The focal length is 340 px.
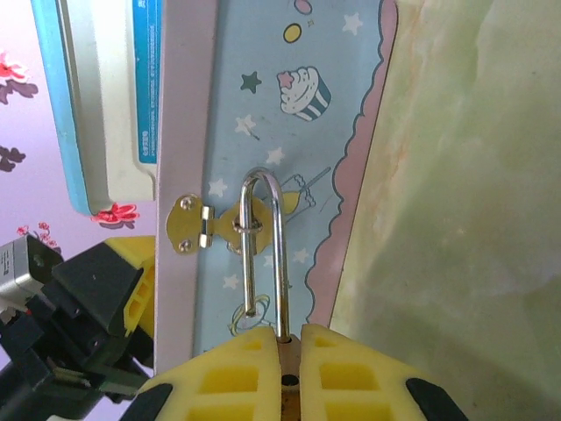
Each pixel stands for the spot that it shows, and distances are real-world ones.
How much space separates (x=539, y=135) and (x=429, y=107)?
3.6 centimetres

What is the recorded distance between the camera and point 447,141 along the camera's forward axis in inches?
3.46

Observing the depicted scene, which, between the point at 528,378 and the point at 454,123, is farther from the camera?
the point at 454,123

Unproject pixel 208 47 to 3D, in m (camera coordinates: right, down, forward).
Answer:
(-0.024, -0.052, 0.107)

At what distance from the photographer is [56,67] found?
266 mm

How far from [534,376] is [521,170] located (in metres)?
0.039

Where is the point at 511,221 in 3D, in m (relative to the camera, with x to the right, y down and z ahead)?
(0.047, 0.002, 0.069)

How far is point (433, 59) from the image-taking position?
3.74 inches

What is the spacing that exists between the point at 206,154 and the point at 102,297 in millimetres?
127

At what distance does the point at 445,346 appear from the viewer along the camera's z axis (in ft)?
0.278

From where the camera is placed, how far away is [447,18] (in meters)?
0.090

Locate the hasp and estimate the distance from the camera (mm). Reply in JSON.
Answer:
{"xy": [197, 224], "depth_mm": 125}

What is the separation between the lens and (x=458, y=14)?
87 millimetres

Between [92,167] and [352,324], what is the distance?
29.8 cm

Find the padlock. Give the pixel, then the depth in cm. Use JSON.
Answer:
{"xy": [280, 264], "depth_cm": 9.9}

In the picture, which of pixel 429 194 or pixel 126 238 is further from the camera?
pixel 126 238

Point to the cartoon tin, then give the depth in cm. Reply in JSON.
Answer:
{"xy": [302, 97], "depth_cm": 11.9}

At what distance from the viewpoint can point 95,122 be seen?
0.302 meters

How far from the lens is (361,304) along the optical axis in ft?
0.416

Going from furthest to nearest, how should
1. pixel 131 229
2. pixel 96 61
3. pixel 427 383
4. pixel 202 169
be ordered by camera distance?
pixel 131 229 > pixel 96 61 > pixel 202 169 > pixel 427 383
